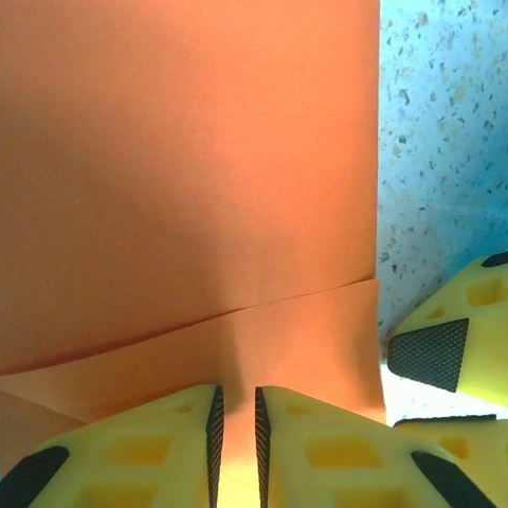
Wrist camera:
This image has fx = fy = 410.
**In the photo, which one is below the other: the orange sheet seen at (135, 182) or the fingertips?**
The fingertips appear below the orange sheet seen at (135, 182) in the photo.

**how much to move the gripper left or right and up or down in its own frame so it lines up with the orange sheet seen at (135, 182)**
Move the gripper 2.0 centimeters to the left and 5.0 centimeters up.

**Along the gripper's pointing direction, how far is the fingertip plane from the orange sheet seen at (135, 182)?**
0.6 centimeters forward.

